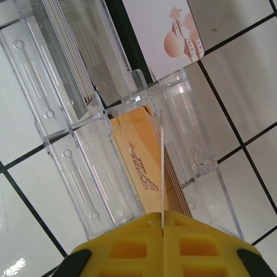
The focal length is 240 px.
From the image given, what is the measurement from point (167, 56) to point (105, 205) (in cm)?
14.9

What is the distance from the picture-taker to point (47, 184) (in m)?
0.211

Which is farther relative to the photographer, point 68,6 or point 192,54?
point 68,6

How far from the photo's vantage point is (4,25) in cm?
20.0

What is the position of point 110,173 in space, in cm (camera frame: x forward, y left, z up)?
(21.5, 2.4, -3.2)

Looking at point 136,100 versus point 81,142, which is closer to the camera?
point 136,100

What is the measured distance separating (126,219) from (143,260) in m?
0.166

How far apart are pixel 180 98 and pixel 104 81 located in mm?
100

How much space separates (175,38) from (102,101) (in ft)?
0.181

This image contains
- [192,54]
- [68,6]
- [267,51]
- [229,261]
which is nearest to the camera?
[229,261]

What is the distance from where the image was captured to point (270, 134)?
0.236 metres

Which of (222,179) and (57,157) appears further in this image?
(222,179)

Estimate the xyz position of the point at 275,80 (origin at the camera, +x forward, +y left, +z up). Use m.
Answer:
(0.234, -0.143, 0.060)

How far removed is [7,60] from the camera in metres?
0.202

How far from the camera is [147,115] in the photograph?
0.398 ft

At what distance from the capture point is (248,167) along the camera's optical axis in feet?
0.772

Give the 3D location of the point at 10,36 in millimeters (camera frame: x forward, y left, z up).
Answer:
(201, 105, 84)

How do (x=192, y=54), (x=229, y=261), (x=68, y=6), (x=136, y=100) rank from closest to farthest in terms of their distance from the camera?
(x=229, y=261)
(x=192, y=54)
(x=136, y=100)
(x=68, y=6)

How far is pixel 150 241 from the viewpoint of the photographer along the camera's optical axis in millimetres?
68

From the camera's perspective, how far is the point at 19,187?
0.209 m

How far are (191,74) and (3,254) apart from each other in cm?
23.2

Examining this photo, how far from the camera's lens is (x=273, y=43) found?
0.758 feet

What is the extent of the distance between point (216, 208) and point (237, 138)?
74 millimetres
